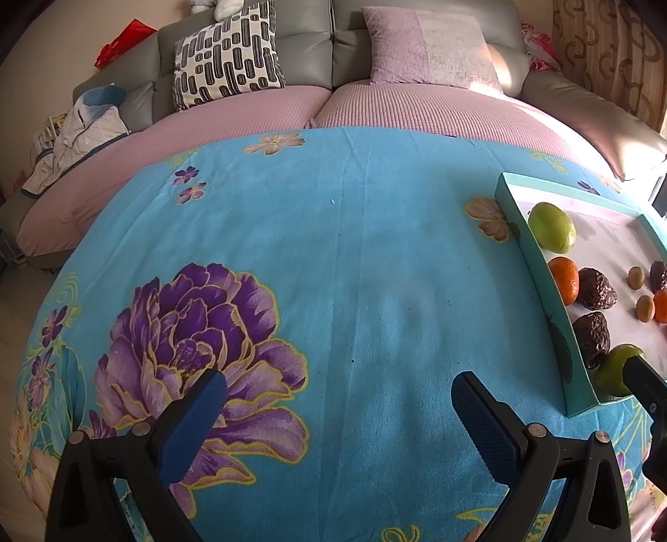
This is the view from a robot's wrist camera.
Input: how far away is pixel x=198, y=295 from the camera in this shot
Measure in millimetres.
Output: It's 189 mm away.
Input: How much distance separates the camera from pixel x=534, y=393 (millimetres)?
Output: That's 121 mm.
Input: In terms of distance from the camera, by what margin does pixel x=228, y=219 exceed pixel x=368, y=501 (millimetres)?
Output: 154 mm farther.
Input: Report the depth value at pixel x=271, y=414. Measure in millimetres.
Output: Roughly 133 mm from the viewpoint.
